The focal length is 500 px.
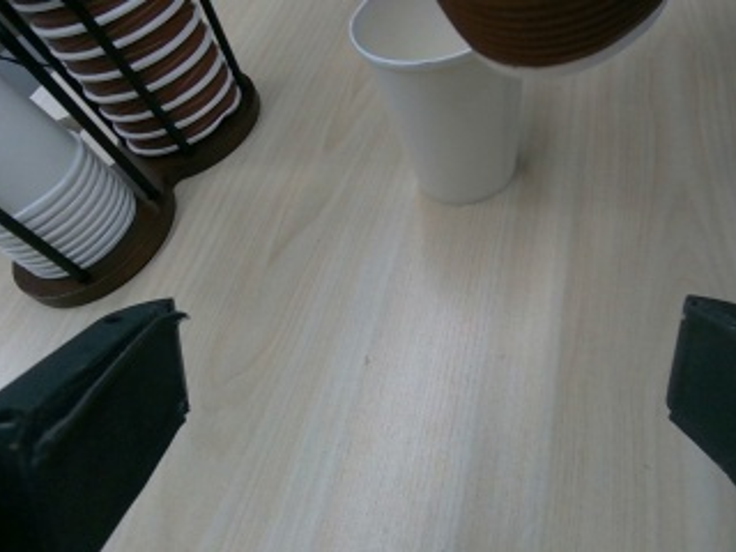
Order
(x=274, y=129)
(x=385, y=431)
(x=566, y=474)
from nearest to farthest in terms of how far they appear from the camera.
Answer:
(x=566, y=474) → (x=385, y=431) → (x=274, y=129)

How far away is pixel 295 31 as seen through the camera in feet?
1.339

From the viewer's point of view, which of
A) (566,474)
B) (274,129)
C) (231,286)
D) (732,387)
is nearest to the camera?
(732,387)

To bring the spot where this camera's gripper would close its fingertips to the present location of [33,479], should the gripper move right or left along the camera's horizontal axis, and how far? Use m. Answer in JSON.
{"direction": "left", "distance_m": 0.050}

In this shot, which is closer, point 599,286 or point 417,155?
point 599,286

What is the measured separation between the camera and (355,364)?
0.728ft

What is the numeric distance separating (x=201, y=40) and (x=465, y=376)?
0.251m

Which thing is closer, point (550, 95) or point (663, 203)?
point (663, 203)

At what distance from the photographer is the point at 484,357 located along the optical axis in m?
0.206

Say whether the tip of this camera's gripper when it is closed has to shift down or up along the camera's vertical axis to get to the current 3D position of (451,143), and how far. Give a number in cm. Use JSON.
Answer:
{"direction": "up", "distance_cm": 6.5}

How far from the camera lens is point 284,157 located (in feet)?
1.047

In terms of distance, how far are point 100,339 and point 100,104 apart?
291 millimetres

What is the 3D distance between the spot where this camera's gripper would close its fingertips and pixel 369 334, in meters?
0.118

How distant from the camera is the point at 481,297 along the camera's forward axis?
22.3 centimetres

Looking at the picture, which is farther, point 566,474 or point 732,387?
point 566,474

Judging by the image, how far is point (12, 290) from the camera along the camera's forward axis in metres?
0.319

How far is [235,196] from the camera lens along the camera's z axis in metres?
0.310

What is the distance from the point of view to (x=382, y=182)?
281 millimetres

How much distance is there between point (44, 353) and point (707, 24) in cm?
42.0

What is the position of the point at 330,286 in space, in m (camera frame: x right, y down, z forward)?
(-0.019, 0.005, 0.250)

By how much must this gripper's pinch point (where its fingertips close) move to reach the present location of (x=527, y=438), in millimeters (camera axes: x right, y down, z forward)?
(46, 53, 71)

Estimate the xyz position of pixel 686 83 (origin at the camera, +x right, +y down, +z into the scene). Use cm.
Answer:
(17.1, -10.3, 26.0)

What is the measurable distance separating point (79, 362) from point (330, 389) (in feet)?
0.517

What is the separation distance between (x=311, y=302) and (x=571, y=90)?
19.0 cm

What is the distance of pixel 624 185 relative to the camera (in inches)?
9.23

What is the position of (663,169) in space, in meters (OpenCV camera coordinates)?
(0.142, -0.051, 0.233)

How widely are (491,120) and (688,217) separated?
0.328 feet
